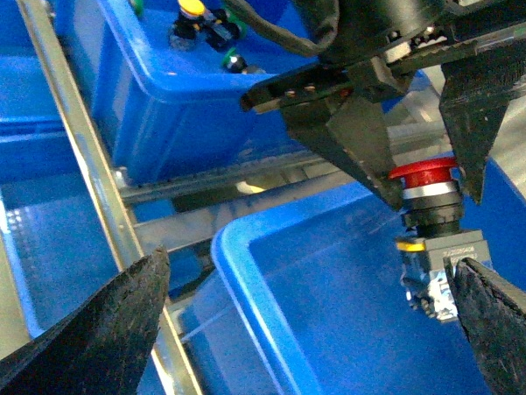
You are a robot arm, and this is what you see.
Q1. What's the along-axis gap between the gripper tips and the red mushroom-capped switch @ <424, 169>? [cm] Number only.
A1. 9

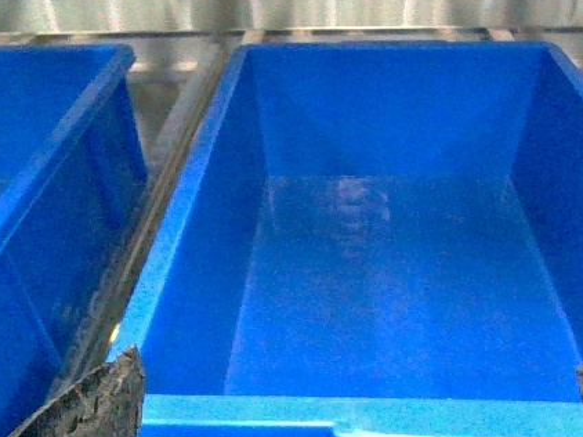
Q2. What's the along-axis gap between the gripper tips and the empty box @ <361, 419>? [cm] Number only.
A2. 11

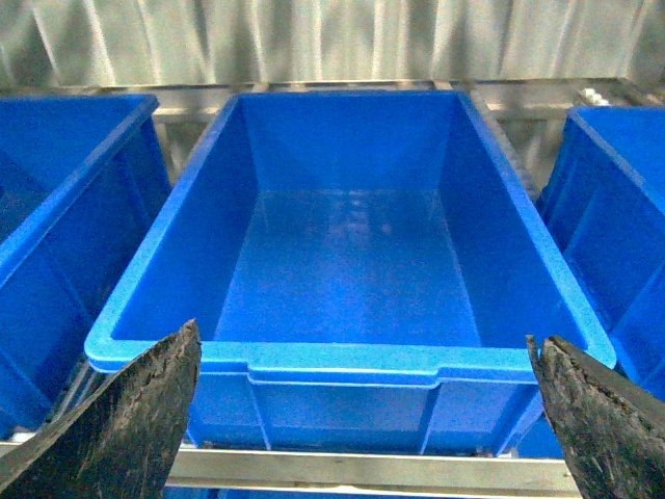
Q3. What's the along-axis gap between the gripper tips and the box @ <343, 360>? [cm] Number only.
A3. 12

